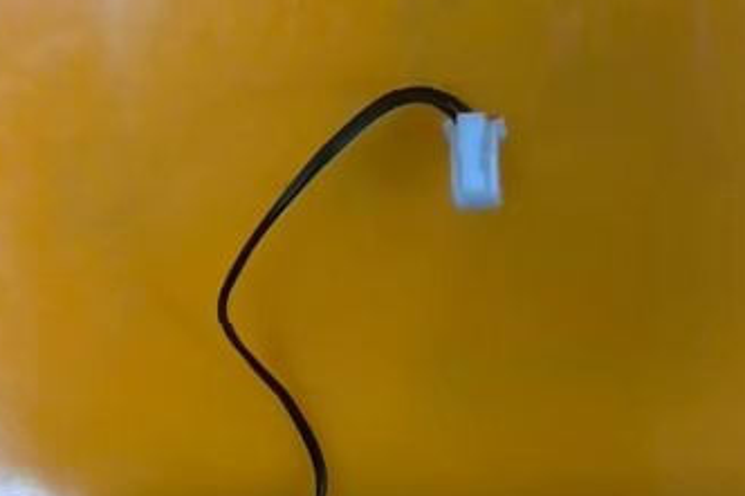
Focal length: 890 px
Give me the longest visible dimension of the white plug. I need it in cm. Number only. 1.0
